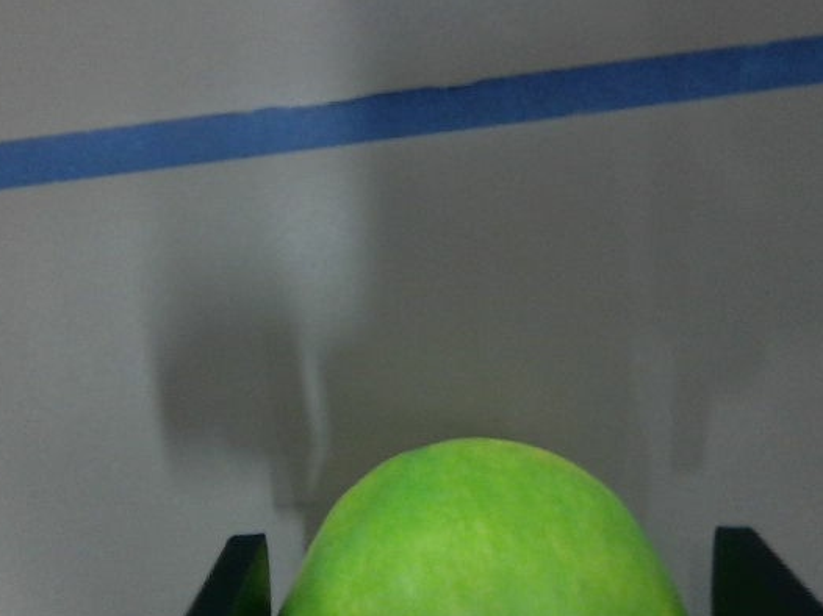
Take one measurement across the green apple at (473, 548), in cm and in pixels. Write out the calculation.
Physical size ≈ 7.0 cm
Edges: (310, 548), (651, 548)
Apparent size = 651 − 310 = 341 px
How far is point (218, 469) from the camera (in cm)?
17.2
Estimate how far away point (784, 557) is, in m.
0.179
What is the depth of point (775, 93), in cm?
15.8
